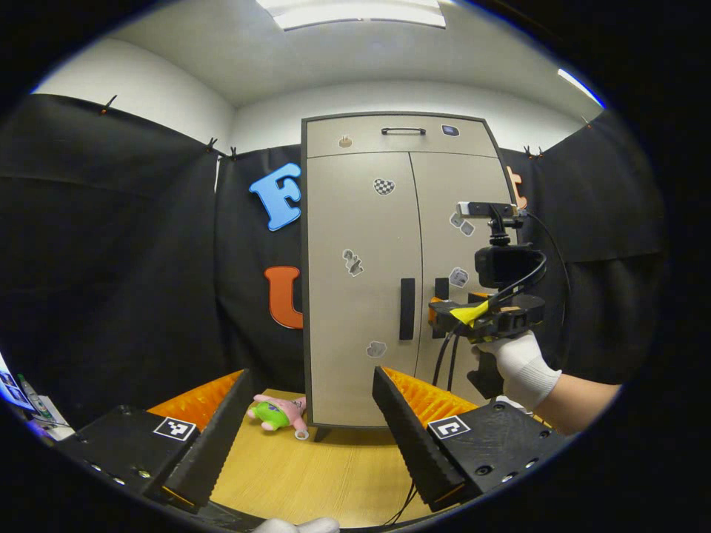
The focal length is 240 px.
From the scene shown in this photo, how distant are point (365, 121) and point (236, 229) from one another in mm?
803

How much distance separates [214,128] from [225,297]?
143.4 centimetres

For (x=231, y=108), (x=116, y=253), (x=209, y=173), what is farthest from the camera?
(x=231, y=108)

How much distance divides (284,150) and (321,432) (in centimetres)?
138.5

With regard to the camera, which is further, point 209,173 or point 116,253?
point 209,173

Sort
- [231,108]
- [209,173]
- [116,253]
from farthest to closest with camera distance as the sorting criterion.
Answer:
[231,108]
[209,173]
[116,253]

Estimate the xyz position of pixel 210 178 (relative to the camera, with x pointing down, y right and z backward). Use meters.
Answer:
(-0.489, -0.666, -0.897)

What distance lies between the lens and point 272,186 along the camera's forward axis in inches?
40.07

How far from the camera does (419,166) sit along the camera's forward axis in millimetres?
512

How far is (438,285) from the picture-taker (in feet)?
1.648

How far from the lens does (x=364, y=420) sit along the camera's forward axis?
0.531 metres

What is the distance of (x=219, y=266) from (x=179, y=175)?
528 millimetres

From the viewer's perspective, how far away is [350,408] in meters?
0.530

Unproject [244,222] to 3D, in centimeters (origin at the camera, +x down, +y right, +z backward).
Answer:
(-24.1, -51.4, -101.0)

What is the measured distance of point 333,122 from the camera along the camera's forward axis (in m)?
0.528

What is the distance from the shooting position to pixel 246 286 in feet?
3.311

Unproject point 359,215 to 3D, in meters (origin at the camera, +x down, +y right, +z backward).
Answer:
(-0.130, 0.011, -0.518)

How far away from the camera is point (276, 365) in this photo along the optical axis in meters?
1.026

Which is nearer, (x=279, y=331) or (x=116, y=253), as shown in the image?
(x=116, y=253)

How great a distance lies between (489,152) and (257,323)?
46.04 inches

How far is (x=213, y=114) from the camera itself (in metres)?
1.203

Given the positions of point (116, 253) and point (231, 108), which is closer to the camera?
point (116, 253)

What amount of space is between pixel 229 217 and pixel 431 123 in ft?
3.182
